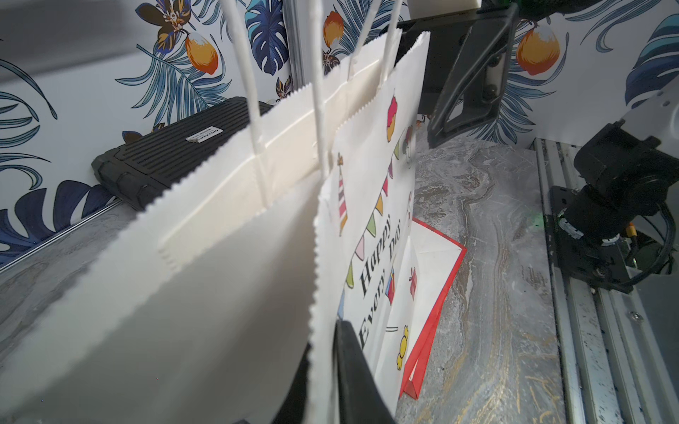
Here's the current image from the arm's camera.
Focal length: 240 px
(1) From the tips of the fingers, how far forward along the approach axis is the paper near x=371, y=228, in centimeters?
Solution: 4.4 centimeters
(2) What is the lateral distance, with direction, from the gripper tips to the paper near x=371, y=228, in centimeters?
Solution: right: 1.9 centimeters
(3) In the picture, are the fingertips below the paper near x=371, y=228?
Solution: yes
